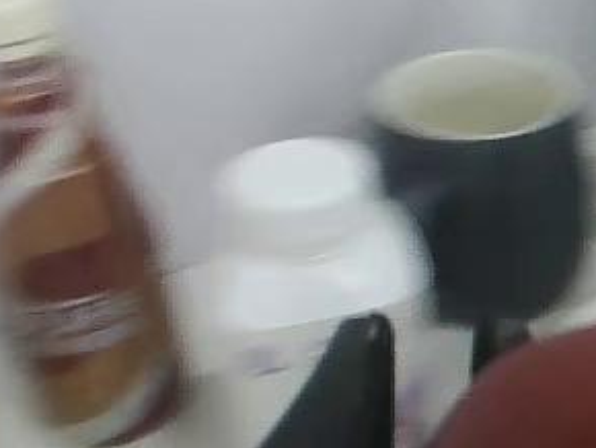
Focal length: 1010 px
Measured from the camera, the spot at pixel 588,290 is 15.9 inches away.
Depth-wise, the spot at pixel 428,29 exceeds the spot at pixel 153,235 by 4.3 inches.
From where the picture was taken, the spot at pixel 292,1 is about 16.8 inches away.
As the crow flies, the spot at pixel 138,64 to the spot at pixel 588,290 is 8.0 inches.
In this photo, of the spot at pixel 138,64 and the spot at pixel 79,370, the more distant one is the spot at pixel 138,64.
The camera is separated from the spot at pixel 405,192 by 14.6 inches.
The distance of the spot at pixel 153,235 from the spot at pixel 292,1 is about 5.2 inches.
